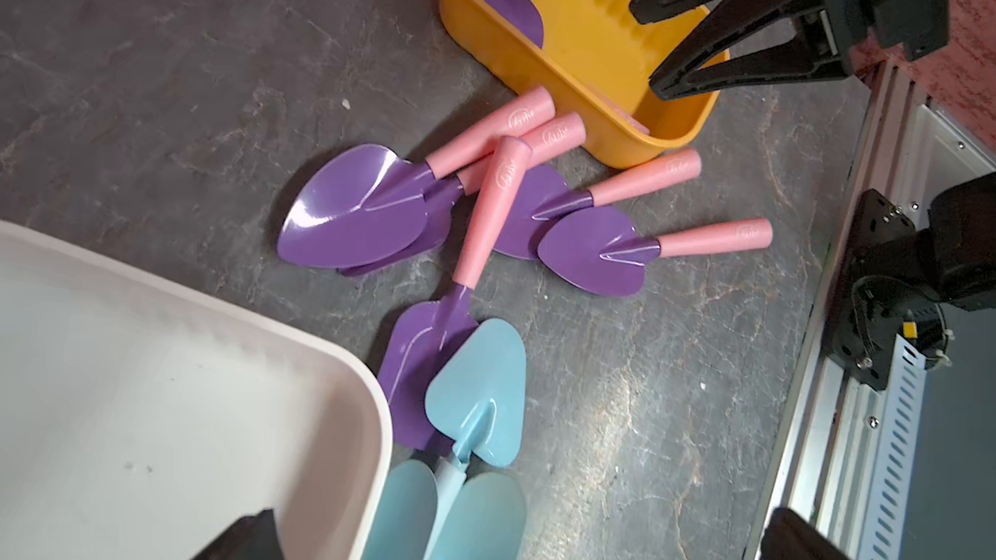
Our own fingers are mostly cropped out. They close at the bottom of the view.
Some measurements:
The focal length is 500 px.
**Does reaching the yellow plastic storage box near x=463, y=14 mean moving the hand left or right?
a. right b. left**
b

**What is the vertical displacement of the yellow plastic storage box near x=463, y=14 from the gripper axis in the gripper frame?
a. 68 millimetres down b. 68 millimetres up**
b

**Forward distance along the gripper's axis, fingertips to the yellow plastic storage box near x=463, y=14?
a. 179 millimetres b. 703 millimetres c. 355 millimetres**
c

